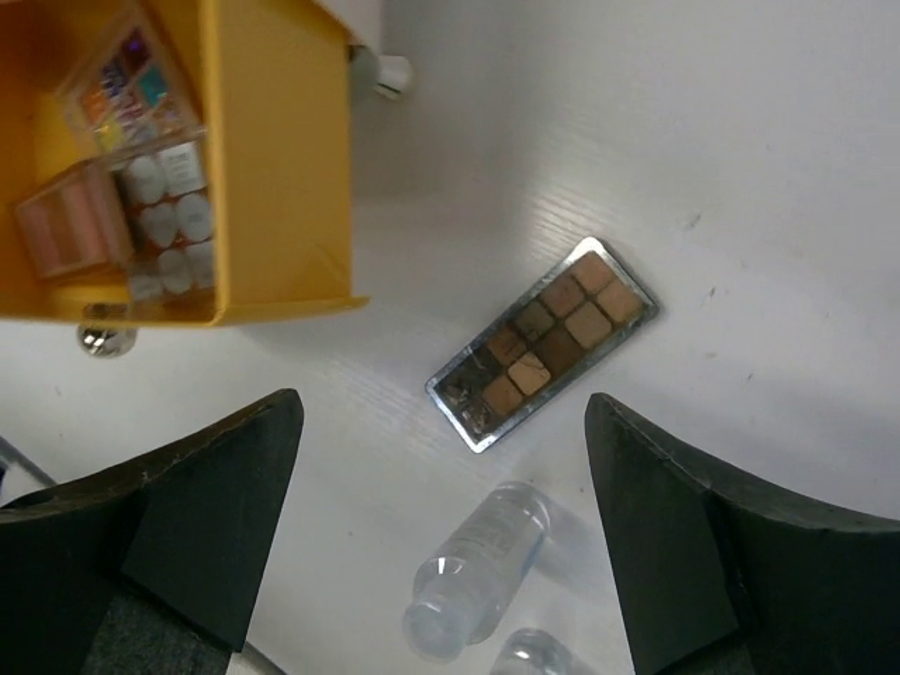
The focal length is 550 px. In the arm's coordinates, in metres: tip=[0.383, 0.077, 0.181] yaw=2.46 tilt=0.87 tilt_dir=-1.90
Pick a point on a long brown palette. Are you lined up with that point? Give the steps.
Long brown palette: pixel (547, 342)
Where the gripper would land if lowered vertically: (565, 351)
Error right in the image ≈ -0.010 m
Error up in the image ≈ 0.005 m
Image right, in the arm's axes = (cos(yaw), sin(yaw)) = (cos(2.46), sin(2.46)) = (-0.777, 0.630)
Image up, in the arm's axes = (-sin(yaw), cos(yaw)) = (-0.630, -0.777)
Move = error right * image right + error up * image up = -0.010 * (-0.777, 0.630) + 0.005 * (-0.630, -0.777) = (0.005, -0.010) m
New position = tip + move = (0.383, 0.077) + (0.005, -0.010) = (0.388, 0.067) m
Length of the move = sqrt(0.005^2 + (-0.010)^2) = 0.011 m
Lined up (within 0.02 m)? 0.011 < 0.02, so yes
